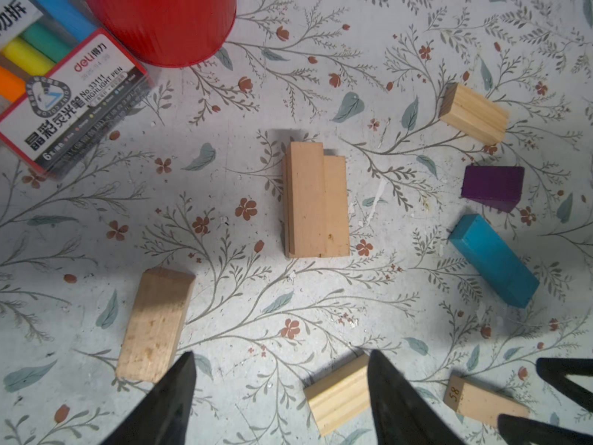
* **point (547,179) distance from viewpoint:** 275 mm.
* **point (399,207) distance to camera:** 230 mm.
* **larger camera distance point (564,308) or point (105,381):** Point (564,308).
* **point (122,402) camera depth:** 169 mm.
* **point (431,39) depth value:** 246 mm.
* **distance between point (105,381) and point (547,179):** 433 mm.
